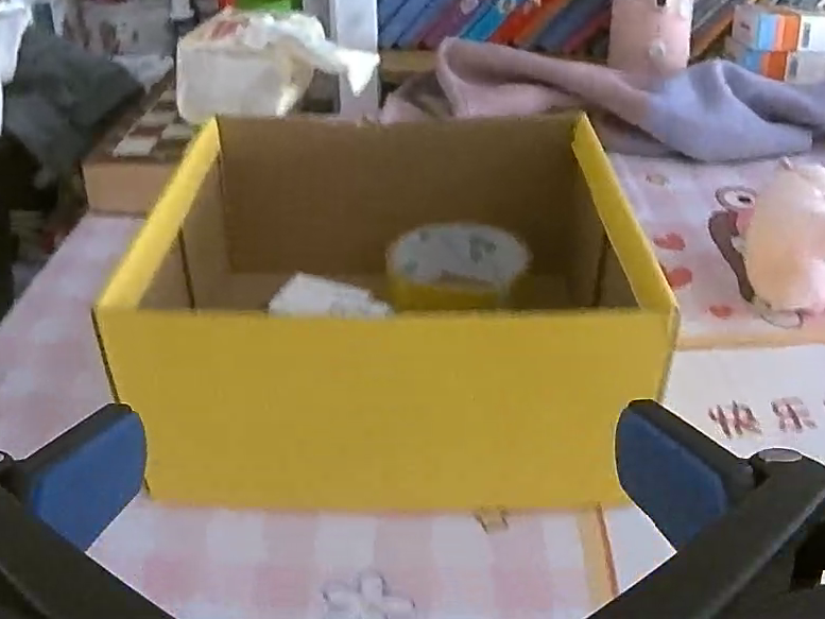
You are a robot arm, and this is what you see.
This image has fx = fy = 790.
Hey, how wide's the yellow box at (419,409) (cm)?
Close to 23.4 centimeters.
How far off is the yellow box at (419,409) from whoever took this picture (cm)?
The yellow box at (419,409) sits about 32.2 centimeters away.
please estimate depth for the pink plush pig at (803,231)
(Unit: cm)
The camera is 44.8 centimeters from the pink plush pig at (803,231).
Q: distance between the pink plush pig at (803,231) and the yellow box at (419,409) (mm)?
Just about 287 millimeters.
